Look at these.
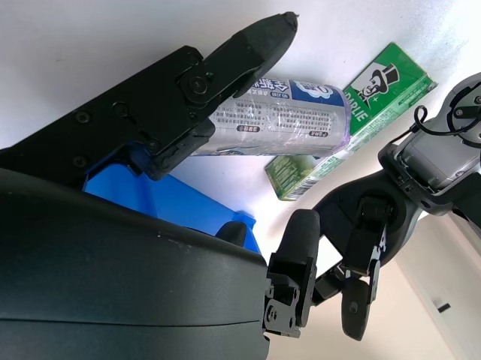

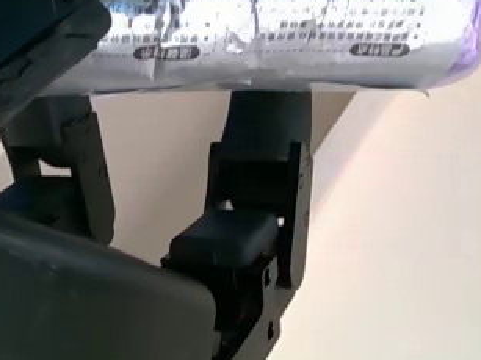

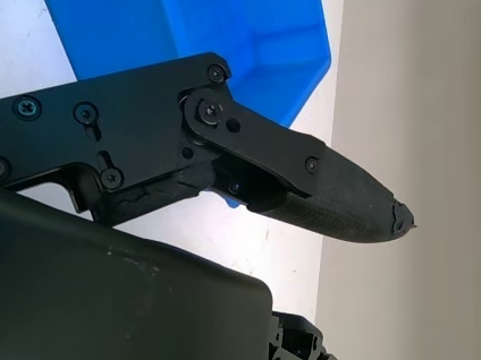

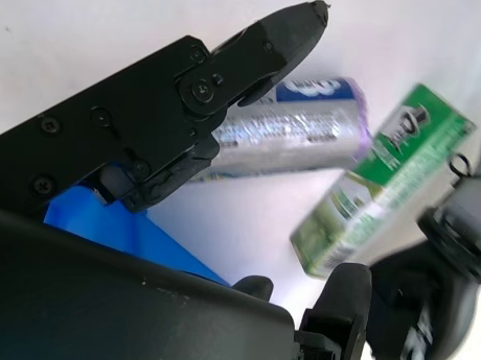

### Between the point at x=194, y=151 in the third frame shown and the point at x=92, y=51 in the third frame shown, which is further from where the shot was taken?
The more distant is the point at x=92, y=51 in the third frame shown.

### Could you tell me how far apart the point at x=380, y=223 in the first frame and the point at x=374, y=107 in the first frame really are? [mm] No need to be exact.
I get 90mm.

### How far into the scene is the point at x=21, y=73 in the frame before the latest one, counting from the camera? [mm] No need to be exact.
It's roughly 206mm from the lens.

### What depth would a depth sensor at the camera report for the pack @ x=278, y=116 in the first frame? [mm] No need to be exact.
150mm.

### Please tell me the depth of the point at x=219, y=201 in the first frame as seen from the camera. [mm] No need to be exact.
I'd estimate 296mm.

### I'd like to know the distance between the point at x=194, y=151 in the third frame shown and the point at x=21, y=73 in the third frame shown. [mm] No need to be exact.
roughly 158mm

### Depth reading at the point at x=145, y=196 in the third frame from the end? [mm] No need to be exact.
Looks like 680mm.

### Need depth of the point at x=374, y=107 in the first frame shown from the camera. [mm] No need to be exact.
It's 195mm away.

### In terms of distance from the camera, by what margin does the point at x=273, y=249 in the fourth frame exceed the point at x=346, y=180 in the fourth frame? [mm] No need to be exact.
by 50mm

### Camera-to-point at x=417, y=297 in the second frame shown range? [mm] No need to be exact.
I'd estimate 618mm.

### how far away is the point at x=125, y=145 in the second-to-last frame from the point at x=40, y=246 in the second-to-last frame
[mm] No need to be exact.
Best guess: 27mm.

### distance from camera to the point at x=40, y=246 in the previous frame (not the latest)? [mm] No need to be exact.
The point at x=40, y=246 in the previous frame (not the latest) sits about 58mm away.

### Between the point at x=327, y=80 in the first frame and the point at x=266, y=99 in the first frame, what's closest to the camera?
The point at x=266, y=99 in the first frame is closest.

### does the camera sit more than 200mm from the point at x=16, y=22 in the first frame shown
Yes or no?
no

